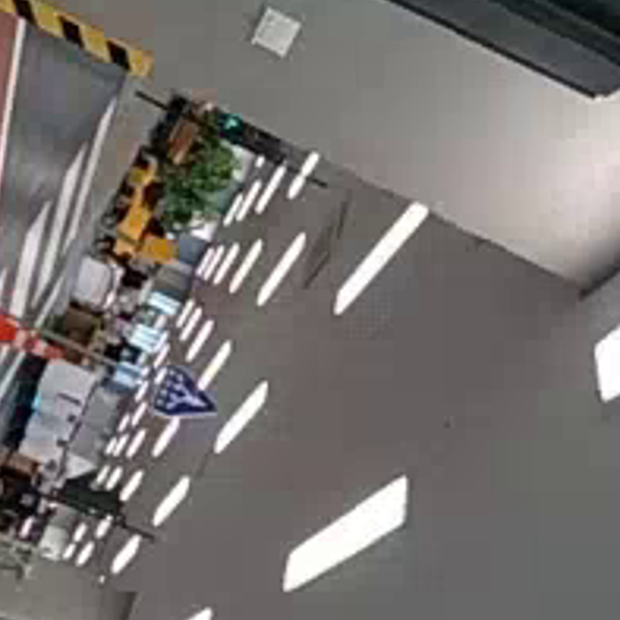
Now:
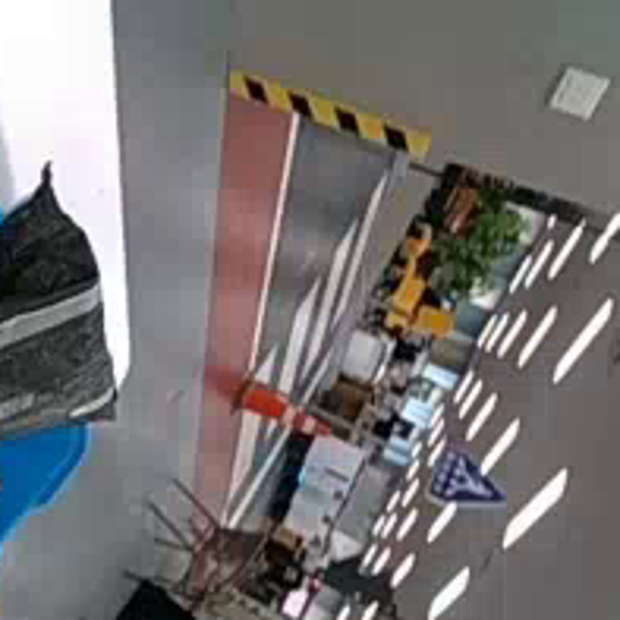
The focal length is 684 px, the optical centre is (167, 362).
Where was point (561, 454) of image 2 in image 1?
[263, 368]
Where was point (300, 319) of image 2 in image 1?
[30, 242]
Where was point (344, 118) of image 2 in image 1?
[68, 27]
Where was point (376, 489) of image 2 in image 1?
[107, 411]
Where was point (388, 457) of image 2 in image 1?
[118, 381]
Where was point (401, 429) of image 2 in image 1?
[129, 354]
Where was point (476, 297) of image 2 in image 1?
[196, 229]
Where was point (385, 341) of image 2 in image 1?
[114, 268]
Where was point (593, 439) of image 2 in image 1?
[287, 353]
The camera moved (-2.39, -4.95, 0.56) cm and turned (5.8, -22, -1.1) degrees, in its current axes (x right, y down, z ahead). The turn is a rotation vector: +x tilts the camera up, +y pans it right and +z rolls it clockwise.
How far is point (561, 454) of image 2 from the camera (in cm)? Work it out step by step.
In image 1: (263, 368)
Lens distortion: small
With the camera's turn undone = (263, 368) rotated by (-5.8, 22, 1.1) degrees = (563, 449)
Shift in y = 449 - 454 = -5 px, too small to triangulate
Estimated depth ≈ 591.0 cm
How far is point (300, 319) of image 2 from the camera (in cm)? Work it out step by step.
In image 1: (30, 242)
Lens distortion: small
With the camera's turn undone = (30, 242) rotated by (-5.8, 22, 1.1) degrees = (298, 313)
Shift in y = 313 - 319 = -6 px, too small to triangulate
Estimated depth ≈ 600.7 cm
